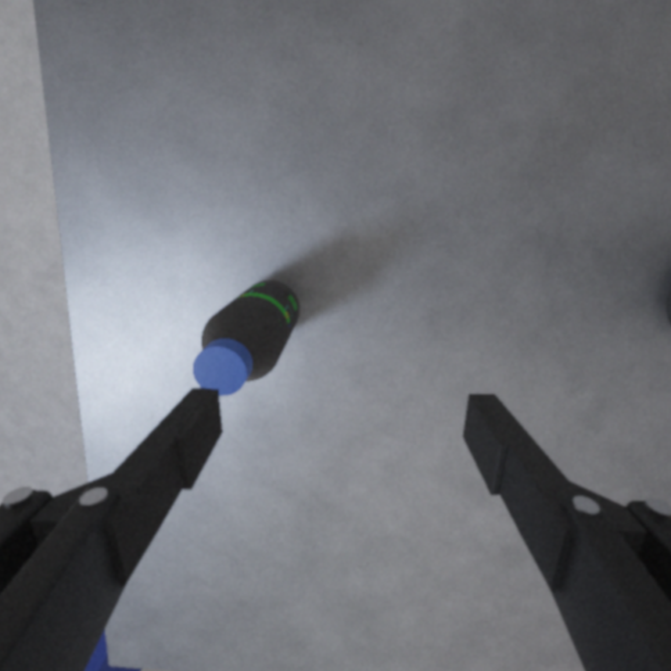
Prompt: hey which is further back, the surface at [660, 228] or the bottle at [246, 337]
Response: The surface at [660, 228] is farther.

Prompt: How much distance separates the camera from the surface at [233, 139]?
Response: About 29.2cm from the camera.

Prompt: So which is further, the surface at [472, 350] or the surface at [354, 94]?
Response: The more distant is the surface at [472, 350].

